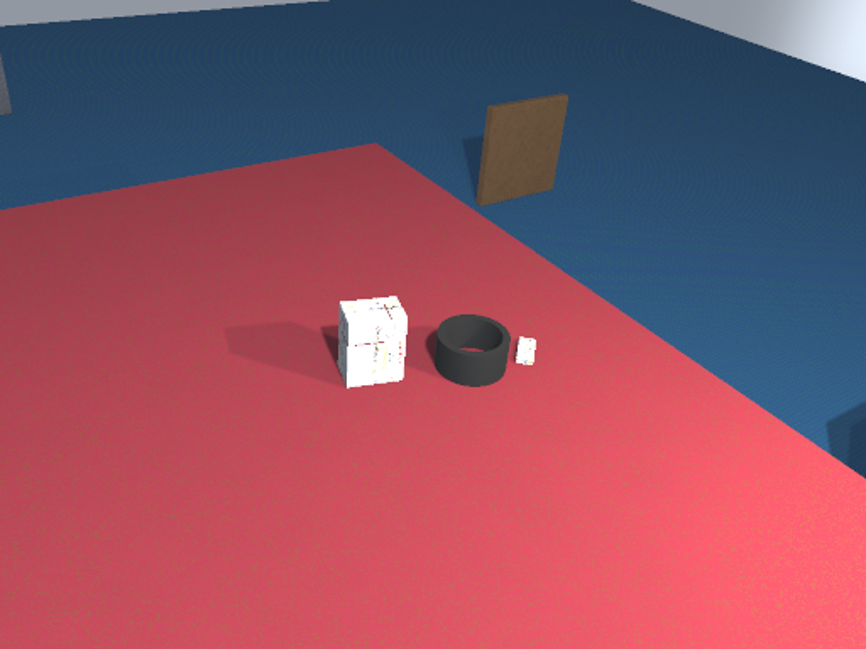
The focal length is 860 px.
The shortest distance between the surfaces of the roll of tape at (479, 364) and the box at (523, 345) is 1.4 centimetres.
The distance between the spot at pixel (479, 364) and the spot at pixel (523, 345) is 11.2 centimetres.
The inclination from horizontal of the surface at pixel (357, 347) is 90°.
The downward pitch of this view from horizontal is 34°.
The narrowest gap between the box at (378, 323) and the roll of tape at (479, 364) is 4.9 centimetres.
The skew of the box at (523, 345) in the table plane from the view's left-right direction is 80°.
